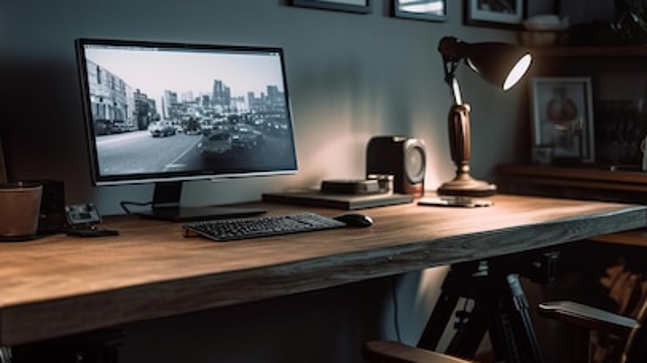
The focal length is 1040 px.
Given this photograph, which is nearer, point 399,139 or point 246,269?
point 246,269

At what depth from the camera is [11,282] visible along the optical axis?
1755 mm

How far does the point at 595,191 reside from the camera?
385 centimetres

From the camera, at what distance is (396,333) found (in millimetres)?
3665

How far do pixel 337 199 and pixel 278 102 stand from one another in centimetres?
32

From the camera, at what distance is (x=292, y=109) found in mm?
3273

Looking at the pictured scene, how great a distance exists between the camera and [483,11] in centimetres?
396

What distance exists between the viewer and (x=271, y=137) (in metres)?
2.91

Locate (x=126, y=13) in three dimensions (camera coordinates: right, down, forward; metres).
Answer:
(-0.53, -0.46, 2.82)

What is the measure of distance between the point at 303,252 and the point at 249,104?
82 cm

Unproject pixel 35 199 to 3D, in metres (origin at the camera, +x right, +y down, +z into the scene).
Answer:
(-0.63, 0.04, 2.29)

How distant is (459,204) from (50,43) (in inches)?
49.3

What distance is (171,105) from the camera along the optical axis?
2667 millimetres

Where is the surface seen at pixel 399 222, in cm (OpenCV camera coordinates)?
(20, 11, 268)

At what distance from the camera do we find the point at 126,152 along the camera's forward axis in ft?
8.40

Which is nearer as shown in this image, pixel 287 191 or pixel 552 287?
pixel 287 191

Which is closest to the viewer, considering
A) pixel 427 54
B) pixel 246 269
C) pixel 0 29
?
pixel 246 269

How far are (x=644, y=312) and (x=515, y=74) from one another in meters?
1.57

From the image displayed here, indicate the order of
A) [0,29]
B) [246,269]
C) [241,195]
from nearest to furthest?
1. [246,269]
2. [0,29]
3. [241,195]

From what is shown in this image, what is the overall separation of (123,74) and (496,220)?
3.40 feet

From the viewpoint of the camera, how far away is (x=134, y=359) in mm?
2887

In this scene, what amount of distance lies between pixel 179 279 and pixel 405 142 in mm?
1602

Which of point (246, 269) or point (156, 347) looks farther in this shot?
point (156, 347)
